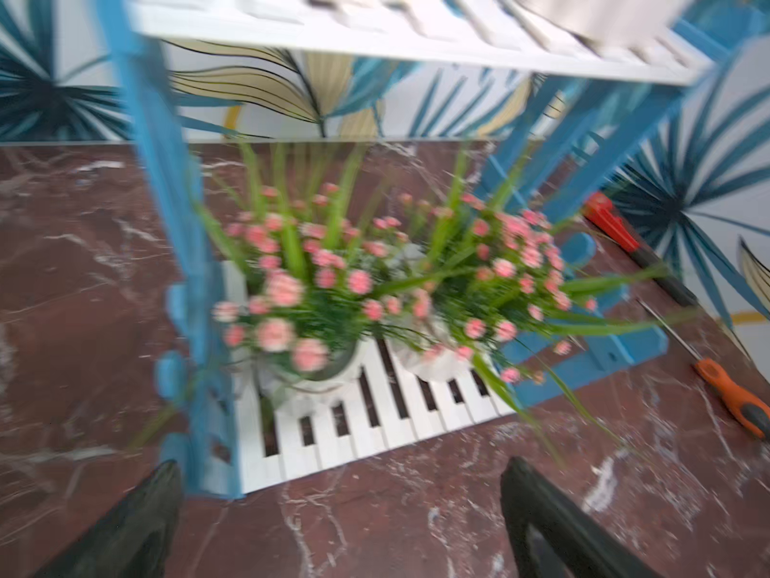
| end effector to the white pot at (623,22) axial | 11.1 centimetres |
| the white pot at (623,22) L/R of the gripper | right |
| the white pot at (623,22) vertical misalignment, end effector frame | up by 12.1 centimetres |
